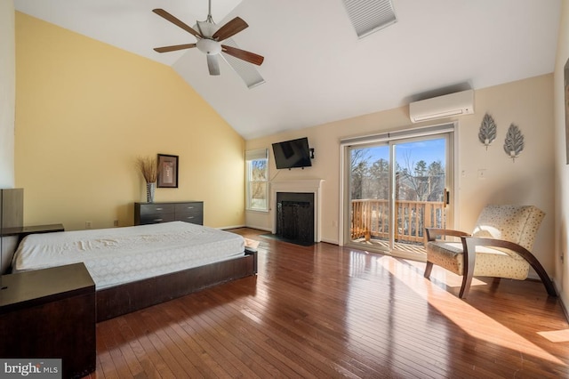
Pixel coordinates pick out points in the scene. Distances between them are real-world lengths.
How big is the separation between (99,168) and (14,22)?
236 cm

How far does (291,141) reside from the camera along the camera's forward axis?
547 centimetres

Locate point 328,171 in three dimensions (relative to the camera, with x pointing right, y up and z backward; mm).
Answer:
(924, 383, -5027)

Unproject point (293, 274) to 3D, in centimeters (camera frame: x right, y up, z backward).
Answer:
(12, -112, -316)

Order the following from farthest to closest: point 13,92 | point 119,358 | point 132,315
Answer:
1. point 13,92
2. point 132,315
3. point 119,358

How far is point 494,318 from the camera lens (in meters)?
2.11

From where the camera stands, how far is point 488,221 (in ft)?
9.76

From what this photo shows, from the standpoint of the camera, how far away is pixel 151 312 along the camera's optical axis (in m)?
2.17

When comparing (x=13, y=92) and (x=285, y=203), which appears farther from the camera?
(x=285, y=203)

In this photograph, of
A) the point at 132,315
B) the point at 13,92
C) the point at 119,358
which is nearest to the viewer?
the point at 119,358

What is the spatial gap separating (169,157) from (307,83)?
134 inches

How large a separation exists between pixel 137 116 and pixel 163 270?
393 centimetres

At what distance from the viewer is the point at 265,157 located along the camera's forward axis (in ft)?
20.8

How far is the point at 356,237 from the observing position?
16.9 ft

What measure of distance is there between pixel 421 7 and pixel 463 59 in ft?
2.97

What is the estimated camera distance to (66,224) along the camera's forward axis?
4195 mm

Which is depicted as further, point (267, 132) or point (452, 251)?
point (267, 132)

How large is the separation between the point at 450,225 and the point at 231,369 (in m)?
3.53

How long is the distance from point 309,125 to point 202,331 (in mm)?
4459

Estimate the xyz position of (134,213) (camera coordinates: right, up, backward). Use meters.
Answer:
(-3.07, -0.50, -4.91)

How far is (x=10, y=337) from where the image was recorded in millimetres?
1224

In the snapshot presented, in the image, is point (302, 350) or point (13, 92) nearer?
point (302, 350)

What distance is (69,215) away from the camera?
4230mm
